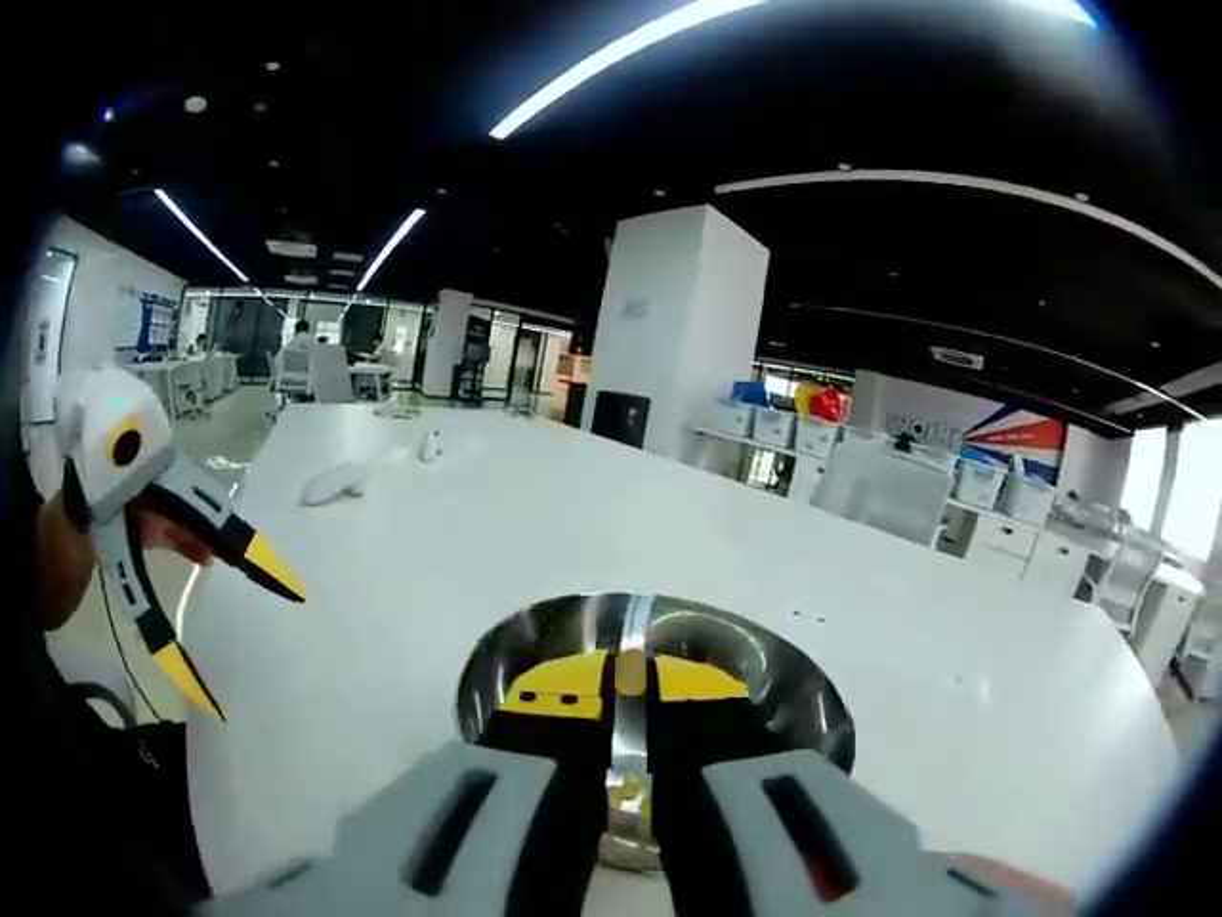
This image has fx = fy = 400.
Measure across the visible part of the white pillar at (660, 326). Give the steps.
Actual size ≈ 143.2 cm
Edge pixels: (599, 314), (755, 345)
Size in pixels = √((755 - 599)² + (345 - 314)²) = 159 px
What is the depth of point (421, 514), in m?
0.538
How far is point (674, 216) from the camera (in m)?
2.946
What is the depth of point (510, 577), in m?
0.428
